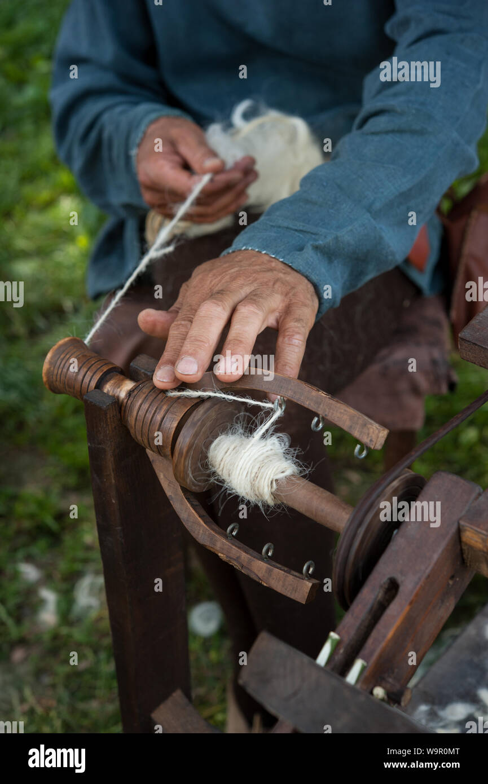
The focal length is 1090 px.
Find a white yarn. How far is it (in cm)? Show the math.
Pixel: (269, 153)
Edge pixels: (148, 241), (303, 120)
Size in pixels = √((303 − 148)² + (241 − 120)²) = 197 px
True size ≈ 17.0 cm
Distance from the camera = focal length × true size / size in pixels = 1090 × 17.0 / 197 = 94.1 cm
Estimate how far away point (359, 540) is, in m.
0.614
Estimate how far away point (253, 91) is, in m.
1.039
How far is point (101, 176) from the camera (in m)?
1.073
